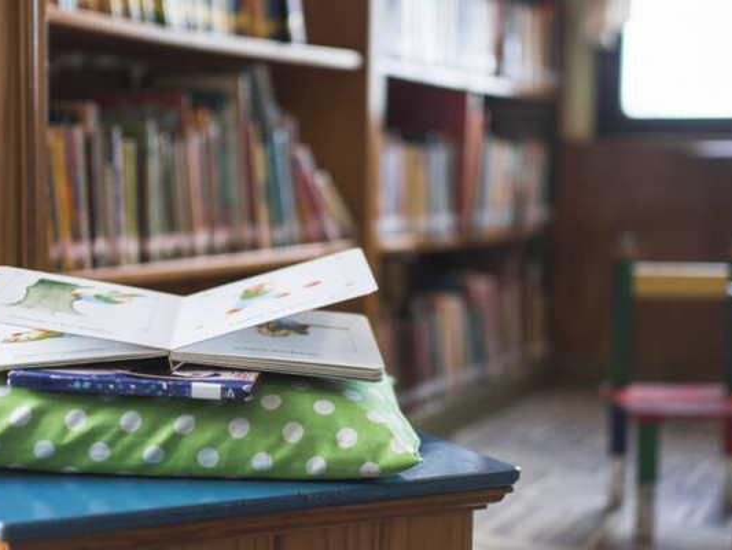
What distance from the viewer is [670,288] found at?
257 cm

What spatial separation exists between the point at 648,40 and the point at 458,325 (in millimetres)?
1435

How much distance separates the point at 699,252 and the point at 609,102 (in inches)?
27.4

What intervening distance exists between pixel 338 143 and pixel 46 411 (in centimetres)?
166

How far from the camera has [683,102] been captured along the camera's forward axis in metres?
3.89

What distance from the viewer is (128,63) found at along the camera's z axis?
7.40 ft

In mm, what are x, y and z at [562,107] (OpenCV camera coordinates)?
(762, -648, 4073)

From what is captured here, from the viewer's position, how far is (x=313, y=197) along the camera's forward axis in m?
2.27

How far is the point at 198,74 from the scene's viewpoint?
217cm

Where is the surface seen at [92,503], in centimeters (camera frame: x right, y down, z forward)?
(-21, 18, 81)

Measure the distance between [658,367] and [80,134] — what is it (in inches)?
106

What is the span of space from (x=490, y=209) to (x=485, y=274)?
0.33 m

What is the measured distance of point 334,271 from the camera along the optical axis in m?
1.02

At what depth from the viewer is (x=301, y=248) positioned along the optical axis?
2.23 metres

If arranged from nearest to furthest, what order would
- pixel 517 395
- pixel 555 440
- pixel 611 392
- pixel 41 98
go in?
1. pixel 41 98
2. pixel 611 392
3. pixel 555 440
4. pixel 517 395

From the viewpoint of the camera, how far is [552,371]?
13.3 ft

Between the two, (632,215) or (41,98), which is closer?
(41,98)

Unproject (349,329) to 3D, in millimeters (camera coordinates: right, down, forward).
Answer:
(-17, 56, 1080)

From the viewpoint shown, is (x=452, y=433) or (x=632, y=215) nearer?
(x=452, y=433)

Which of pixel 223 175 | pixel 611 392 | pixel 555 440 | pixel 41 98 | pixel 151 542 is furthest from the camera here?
pixel 555 440

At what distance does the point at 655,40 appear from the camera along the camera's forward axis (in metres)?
3.89

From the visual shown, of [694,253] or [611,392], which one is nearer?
[611,392]

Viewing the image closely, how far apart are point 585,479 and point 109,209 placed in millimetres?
1545
